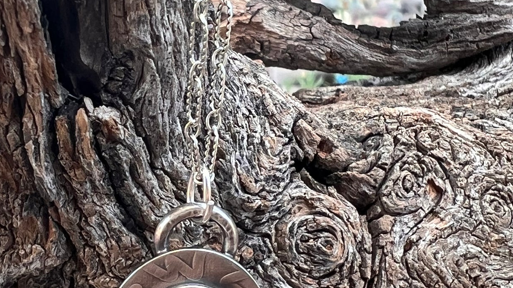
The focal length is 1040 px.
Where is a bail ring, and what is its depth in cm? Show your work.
Pixel: (199, 216)
Opposite edges: (158, 224), (236, 225)
Apparent span = √((236 - 158)² + (225 - 224)²) = 78 px
Real span ≈ 1.3 cm
Depth = focal length · real span / apparent span = 1040 · 1.3 / 78 = 17.3 cm
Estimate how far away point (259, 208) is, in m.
0.19
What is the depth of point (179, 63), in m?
0.18
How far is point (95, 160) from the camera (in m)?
0.17
